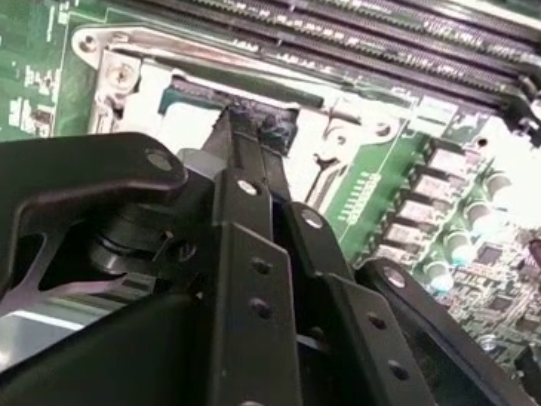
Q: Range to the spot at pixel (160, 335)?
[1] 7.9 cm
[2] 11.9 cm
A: [1]
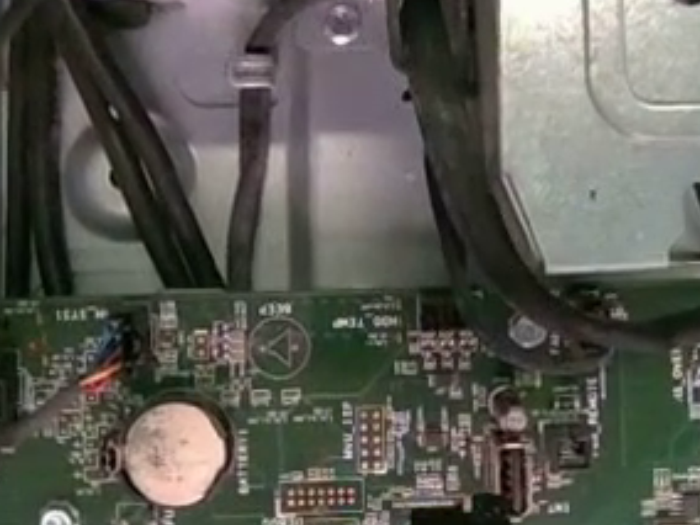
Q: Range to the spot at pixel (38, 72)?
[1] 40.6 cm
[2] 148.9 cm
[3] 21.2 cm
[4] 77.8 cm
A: [3]
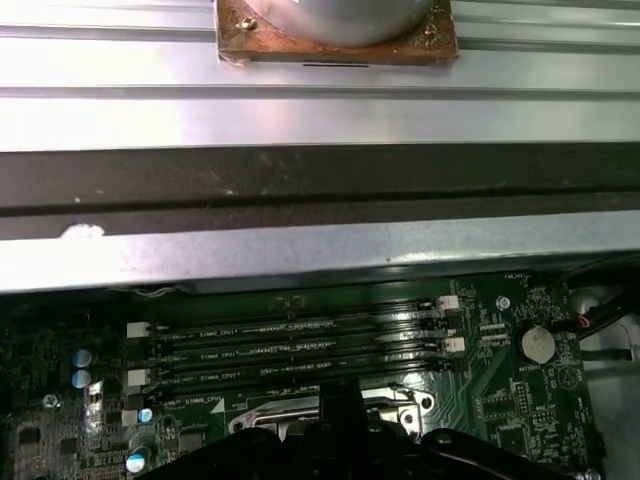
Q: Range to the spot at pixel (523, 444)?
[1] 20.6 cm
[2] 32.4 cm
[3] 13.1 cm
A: [1]
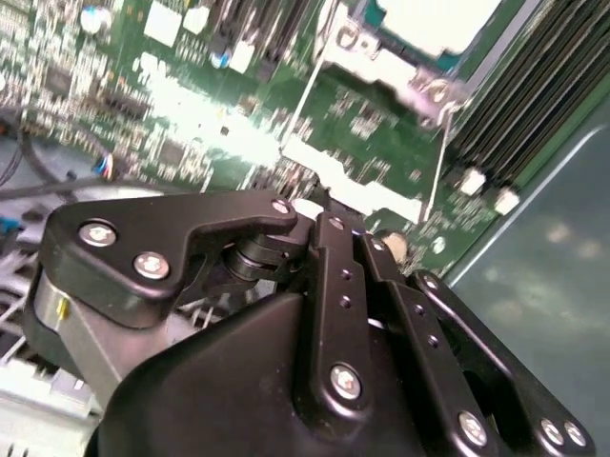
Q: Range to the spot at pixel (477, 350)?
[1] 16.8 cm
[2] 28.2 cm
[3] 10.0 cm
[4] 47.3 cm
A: [3]
